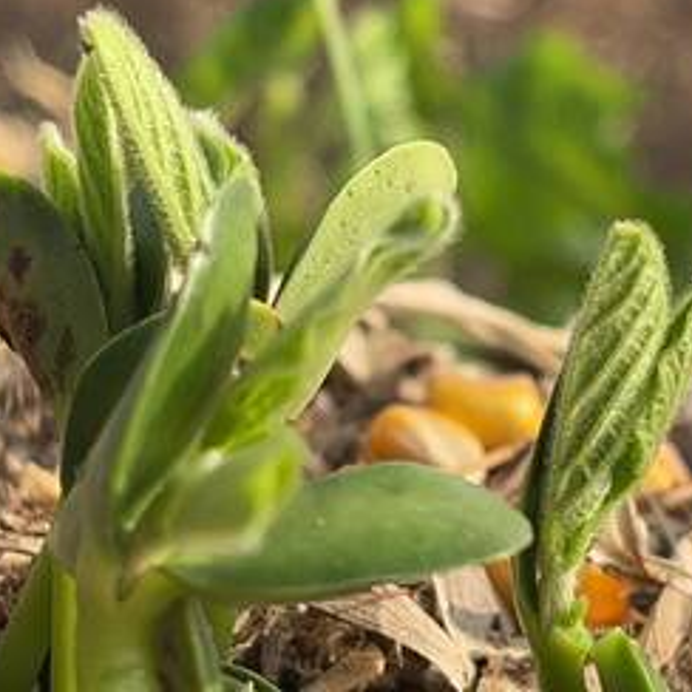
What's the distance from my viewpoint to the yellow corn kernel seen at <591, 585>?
Roughly 31.5 cm.
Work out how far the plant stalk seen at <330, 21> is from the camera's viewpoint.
Roughly 43.6 cm.
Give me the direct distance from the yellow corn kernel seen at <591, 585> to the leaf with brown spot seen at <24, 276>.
Roughly 6.1 cm.
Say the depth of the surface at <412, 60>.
Roughly 52.9 cm.
